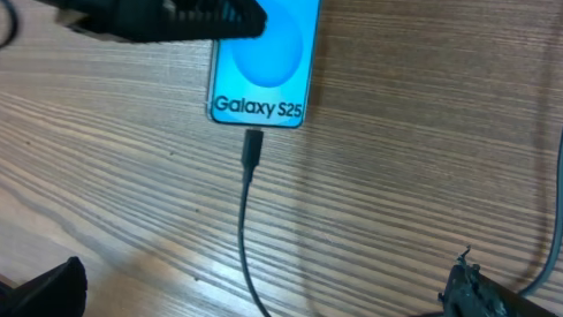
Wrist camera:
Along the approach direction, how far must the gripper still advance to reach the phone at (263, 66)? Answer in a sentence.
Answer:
The fingertips would draw level with the phone at (263, 66) after a forward move of 0.161 m.
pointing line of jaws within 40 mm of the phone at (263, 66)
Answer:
yes
